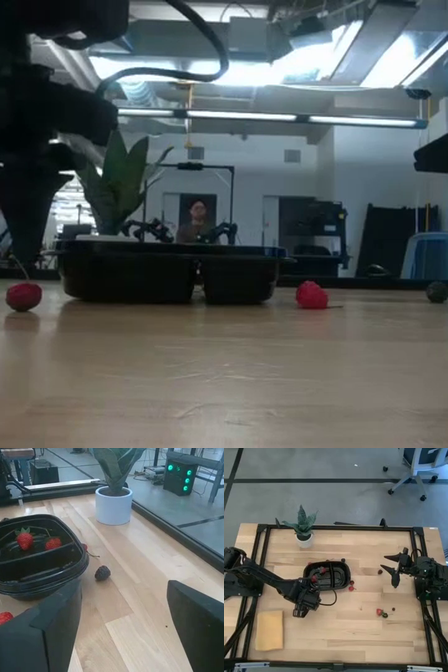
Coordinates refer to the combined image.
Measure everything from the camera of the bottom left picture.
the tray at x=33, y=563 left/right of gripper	left
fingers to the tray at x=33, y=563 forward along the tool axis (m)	0.229
